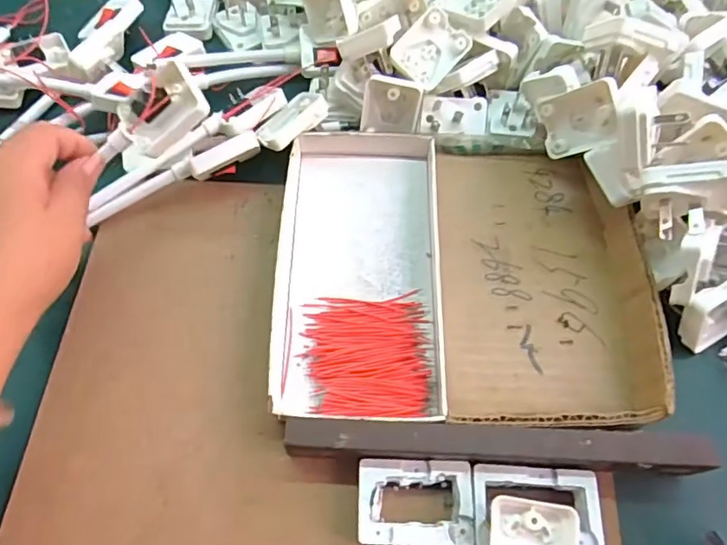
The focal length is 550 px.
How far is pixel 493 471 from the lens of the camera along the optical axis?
0.280 m

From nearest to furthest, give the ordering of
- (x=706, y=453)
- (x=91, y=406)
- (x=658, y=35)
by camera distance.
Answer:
(x=706, y=453)
(x=91, y=406)
(x=658, y=35)

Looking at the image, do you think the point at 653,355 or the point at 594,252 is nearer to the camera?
the point at 653,355

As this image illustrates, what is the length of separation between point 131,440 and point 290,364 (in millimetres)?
96

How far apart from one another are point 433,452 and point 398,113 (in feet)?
0.741

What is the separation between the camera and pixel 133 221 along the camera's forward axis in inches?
13.70

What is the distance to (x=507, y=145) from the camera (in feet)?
1.204

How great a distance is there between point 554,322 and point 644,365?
51 millimetres

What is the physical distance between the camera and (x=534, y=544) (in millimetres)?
260

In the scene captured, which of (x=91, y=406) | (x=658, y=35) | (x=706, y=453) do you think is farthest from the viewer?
(x=658, y=35)

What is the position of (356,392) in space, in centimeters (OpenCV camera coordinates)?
(-0.4, 6.5, 29.7)

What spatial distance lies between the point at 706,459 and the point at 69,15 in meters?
0.540

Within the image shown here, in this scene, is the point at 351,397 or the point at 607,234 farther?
the point at 607,234

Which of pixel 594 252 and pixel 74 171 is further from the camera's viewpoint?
pixel 594 252

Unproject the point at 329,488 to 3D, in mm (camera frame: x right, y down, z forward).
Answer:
(-18, 113, 286)

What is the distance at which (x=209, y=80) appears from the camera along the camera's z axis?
1.287 ft

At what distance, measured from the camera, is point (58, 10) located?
1.455 ft

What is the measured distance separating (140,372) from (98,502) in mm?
70

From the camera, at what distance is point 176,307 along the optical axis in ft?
1.079

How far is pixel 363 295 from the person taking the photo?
33.4cm

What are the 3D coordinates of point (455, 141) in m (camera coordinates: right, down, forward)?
(0.063, -0.089, 0.375)

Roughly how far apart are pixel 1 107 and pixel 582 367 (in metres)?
0.431

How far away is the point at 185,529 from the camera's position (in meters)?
0.277
